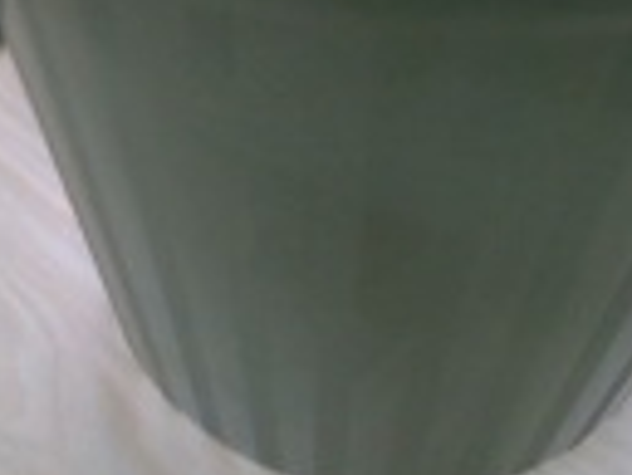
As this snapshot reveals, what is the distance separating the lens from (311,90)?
0.155 m

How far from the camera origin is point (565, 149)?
0.164 metres

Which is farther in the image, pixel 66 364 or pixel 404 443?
pixel 66 364

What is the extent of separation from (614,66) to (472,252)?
4.8 cm

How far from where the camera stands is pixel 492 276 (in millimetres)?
194

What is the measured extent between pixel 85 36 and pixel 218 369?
104mm

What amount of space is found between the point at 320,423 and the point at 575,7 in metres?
0.137

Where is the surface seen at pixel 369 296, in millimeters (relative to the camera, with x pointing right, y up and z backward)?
(9, -11, -201)

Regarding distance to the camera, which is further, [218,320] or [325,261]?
[218,320]

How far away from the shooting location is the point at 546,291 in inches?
7.93

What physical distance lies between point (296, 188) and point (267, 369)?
0.230ft

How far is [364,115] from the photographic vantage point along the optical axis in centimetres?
15.9

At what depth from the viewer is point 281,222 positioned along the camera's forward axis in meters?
0.187

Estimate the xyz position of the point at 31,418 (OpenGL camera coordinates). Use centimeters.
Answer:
(-7.9, -5.0, -28.8)

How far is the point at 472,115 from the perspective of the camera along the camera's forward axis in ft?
0.514

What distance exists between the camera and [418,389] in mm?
230

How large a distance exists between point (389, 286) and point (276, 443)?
0.085 metres

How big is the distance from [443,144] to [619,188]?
33mm

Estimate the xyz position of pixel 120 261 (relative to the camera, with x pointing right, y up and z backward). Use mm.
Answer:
(-45, -6, -238)

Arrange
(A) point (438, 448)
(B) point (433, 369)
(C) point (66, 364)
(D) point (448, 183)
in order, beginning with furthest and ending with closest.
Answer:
(C) point (66, 364)
(A) point (438, 448)
(B) point (433, 369)
(D) point (448, 183)

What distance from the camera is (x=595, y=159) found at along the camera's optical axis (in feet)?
0.549

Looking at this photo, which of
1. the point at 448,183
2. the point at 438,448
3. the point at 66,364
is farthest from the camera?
the point at 66,364

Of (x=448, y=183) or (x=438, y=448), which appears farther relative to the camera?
(x=438, y=448)
